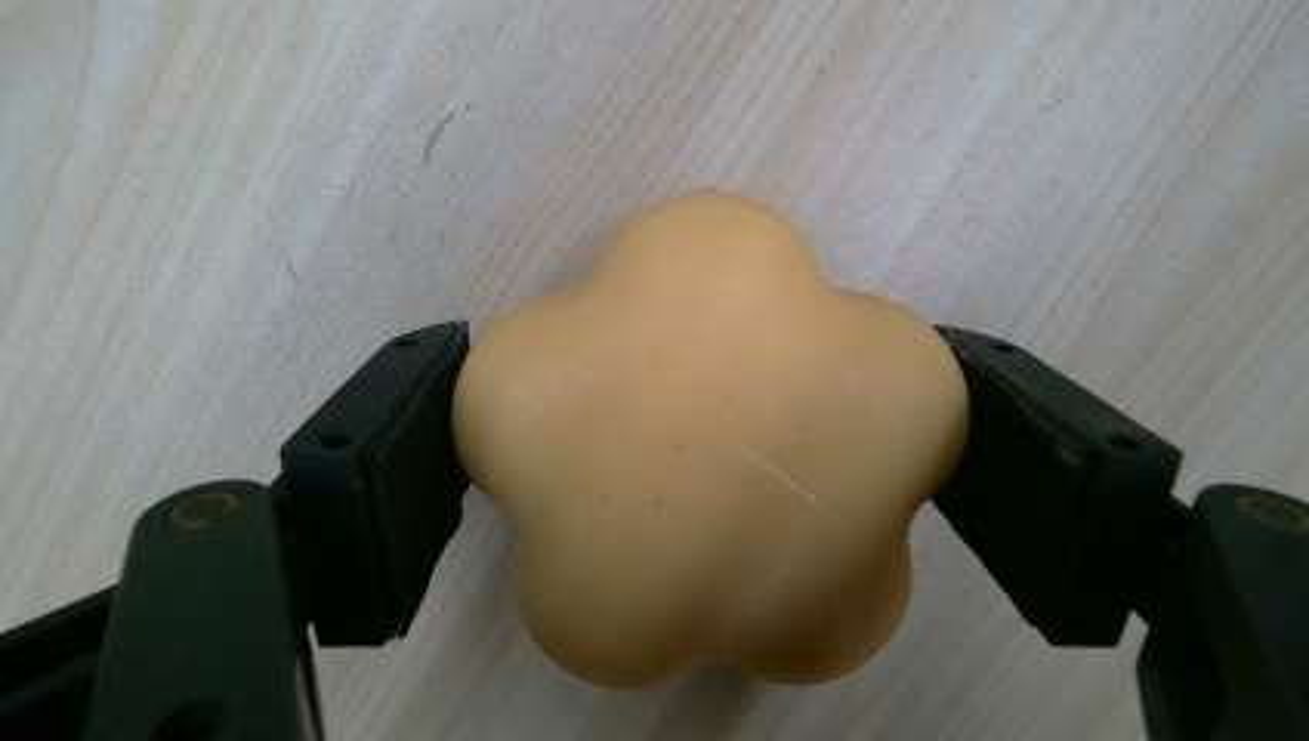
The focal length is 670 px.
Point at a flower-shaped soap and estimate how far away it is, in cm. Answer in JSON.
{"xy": [711, 406], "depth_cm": 6.9}
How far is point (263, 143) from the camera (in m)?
0.106
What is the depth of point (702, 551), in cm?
7.0
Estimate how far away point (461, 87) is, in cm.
10.6
